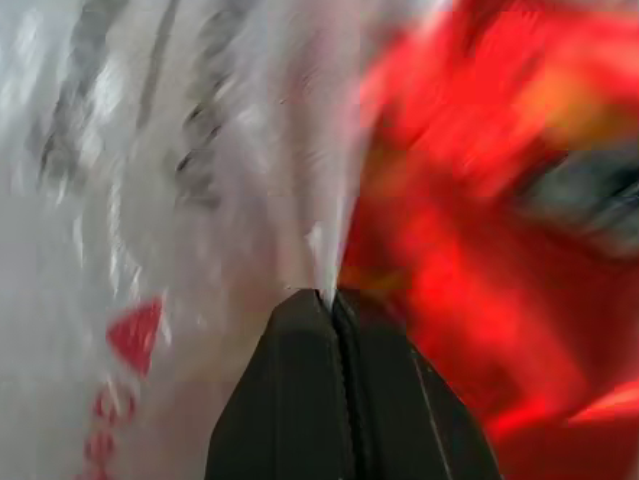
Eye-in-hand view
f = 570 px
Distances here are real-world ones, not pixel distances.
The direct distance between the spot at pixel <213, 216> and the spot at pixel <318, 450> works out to 5.6 centimeters.
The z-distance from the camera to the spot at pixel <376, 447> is 6.1 centimeters.
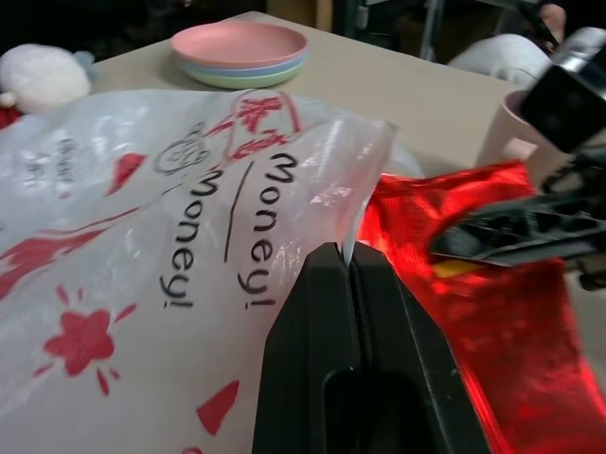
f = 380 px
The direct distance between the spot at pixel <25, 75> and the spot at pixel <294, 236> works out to 43.1 centimeters.
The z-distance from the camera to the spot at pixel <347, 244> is 8.8 centimeters.
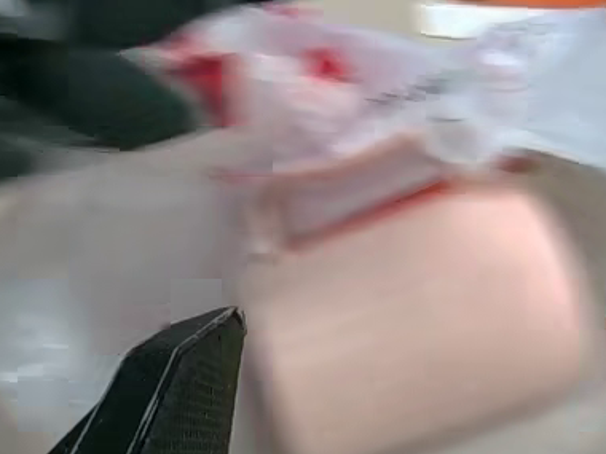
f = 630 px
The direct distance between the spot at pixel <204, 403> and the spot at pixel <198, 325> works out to 1.2 centimeters.
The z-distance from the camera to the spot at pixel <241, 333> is 10.4 centimeters.
